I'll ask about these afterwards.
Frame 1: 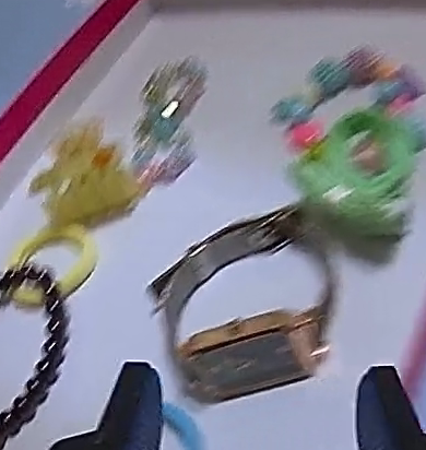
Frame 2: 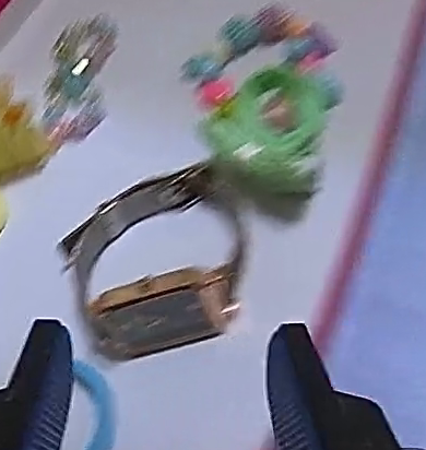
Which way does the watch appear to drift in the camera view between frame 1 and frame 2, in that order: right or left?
left
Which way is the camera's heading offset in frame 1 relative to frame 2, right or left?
left
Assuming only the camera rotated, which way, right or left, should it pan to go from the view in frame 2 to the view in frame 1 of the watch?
left
